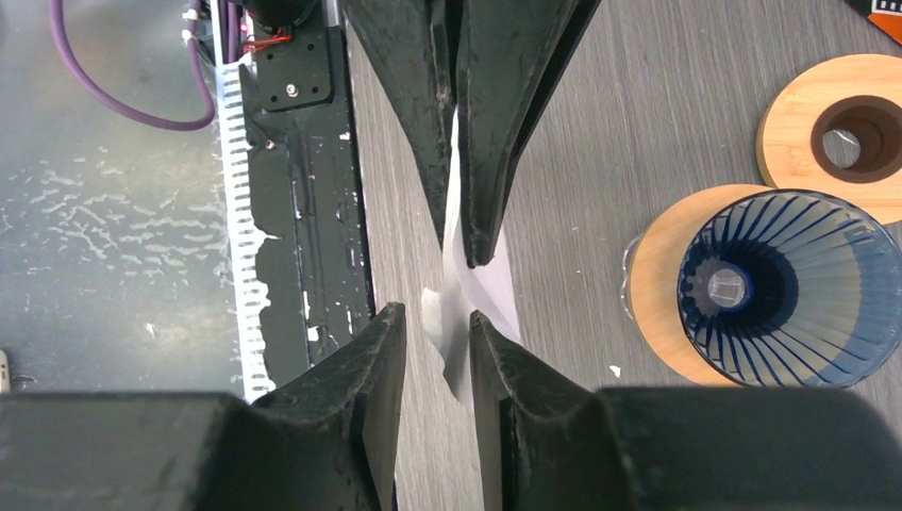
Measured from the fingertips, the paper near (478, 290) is 2.5 centimeters away.
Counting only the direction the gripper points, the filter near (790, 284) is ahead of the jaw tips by 7.1 centimeters.
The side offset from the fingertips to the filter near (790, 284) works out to 19.6 centimeters to the right.
